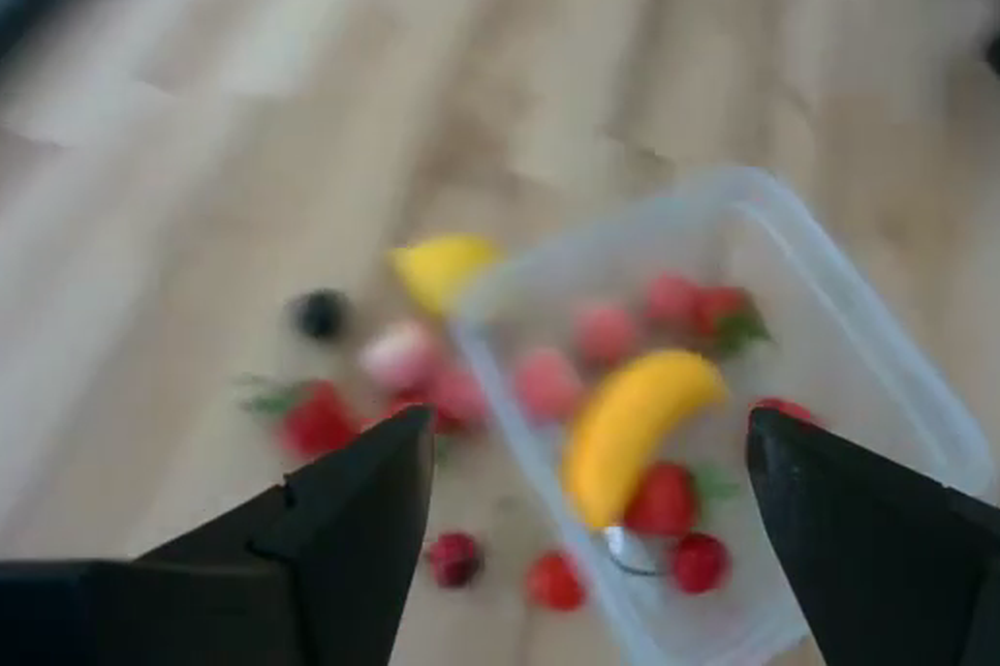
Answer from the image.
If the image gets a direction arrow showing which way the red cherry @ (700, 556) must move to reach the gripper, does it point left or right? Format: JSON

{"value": "left"}

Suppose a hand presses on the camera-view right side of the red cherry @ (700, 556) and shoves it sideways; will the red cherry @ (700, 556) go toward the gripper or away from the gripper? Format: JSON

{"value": "toward the gripper"}

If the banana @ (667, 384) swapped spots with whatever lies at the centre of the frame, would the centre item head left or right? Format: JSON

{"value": "right"}

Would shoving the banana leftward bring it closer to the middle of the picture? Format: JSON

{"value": "yes"}

